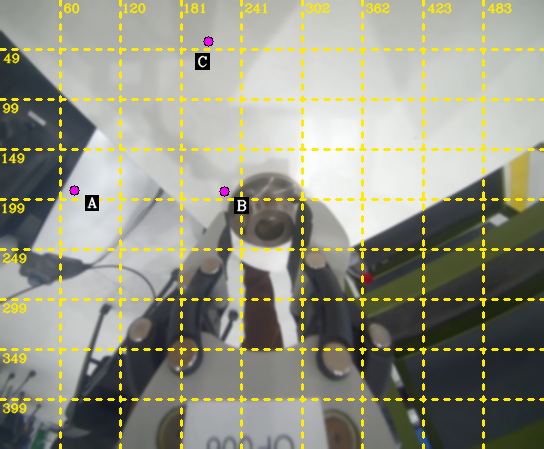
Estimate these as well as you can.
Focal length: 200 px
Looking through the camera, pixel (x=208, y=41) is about 9.3 cm away.
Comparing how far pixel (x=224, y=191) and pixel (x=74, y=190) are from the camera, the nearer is pixel (x=224, y=191).
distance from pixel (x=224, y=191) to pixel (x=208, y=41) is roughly 8.0 cm
